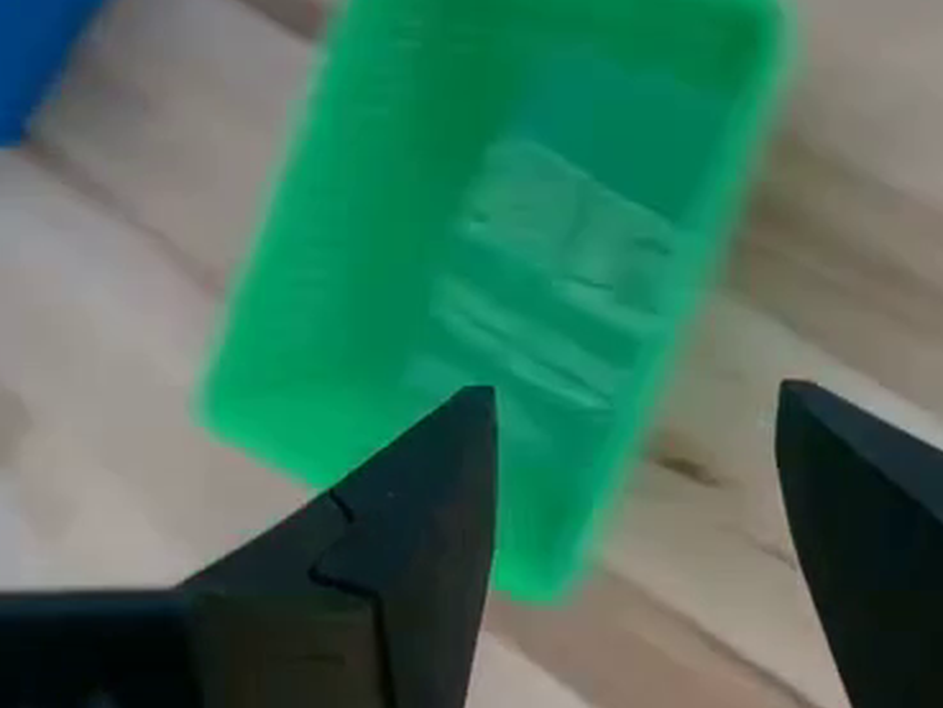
Looking at the gripper, is the green basket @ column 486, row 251 off to its left or its right?
(1) right
(2) left
2

